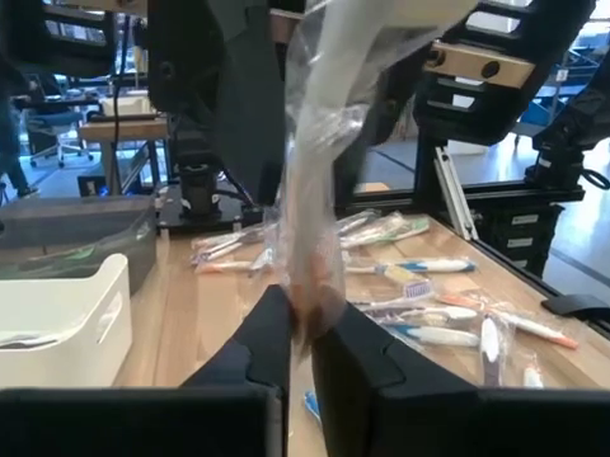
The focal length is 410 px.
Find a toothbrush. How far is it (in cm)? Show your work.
Position in the image: (435, 335)
Edges: (391, 329), (478, 342)
Span in pixels = sqrt((478 - 391)^2 + (342 - 329)^2) = 88 px
Real span: about 7.4 cm
Distance from the camera = focal length * real span / span in pixels = 410 * 7.4 / 88 = 34.5 cm
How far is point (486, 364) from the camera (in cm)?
33.0
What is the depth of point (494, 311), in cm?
39.6
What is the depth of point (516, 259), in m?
0.710
